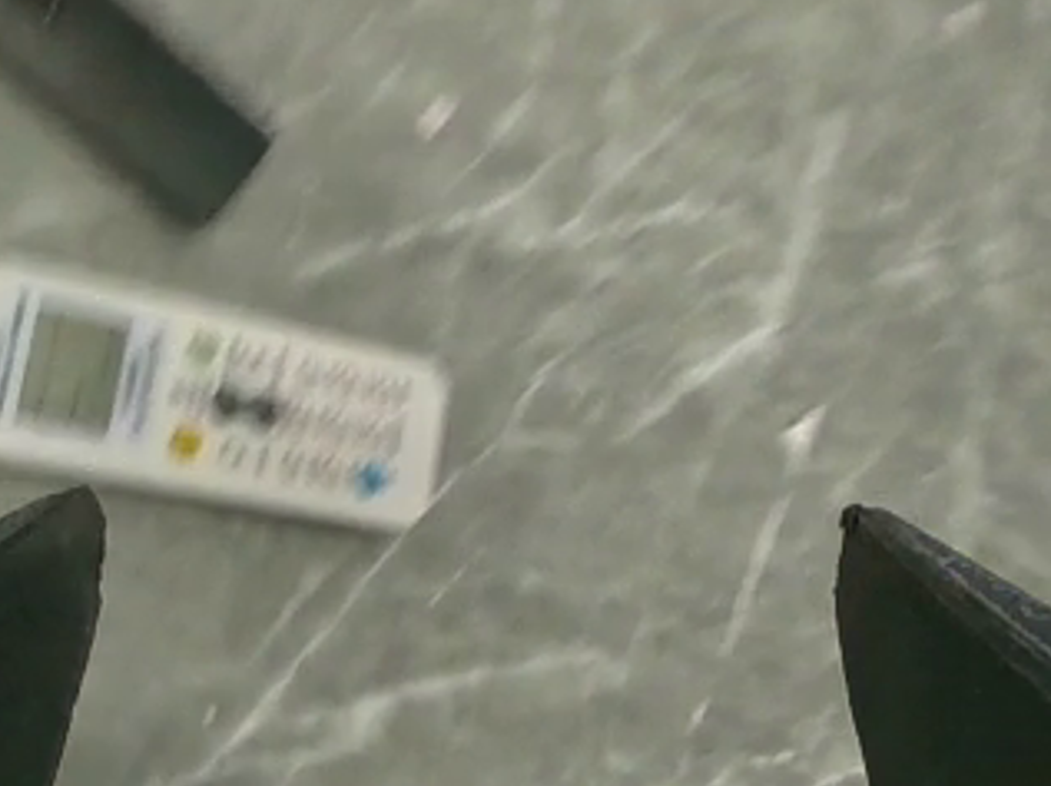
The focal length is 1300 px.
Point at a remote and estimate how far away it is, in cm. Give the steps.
Pixel: (91, 379)
Edges: (179, 497), (219, 306)
Span in pixels = √((219 − 179)² + (497 − 306)²) = 195 px
True span ≈ 5.1 cm
Distance from the camera = focal length × true span ÷ span in pixels = 1300 × 5.1 ÷ 195 = 34.0 cm
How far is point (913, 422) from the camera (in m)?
0.503
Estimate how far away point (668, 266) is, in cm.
44.8
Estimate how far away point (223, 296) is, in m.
0.369
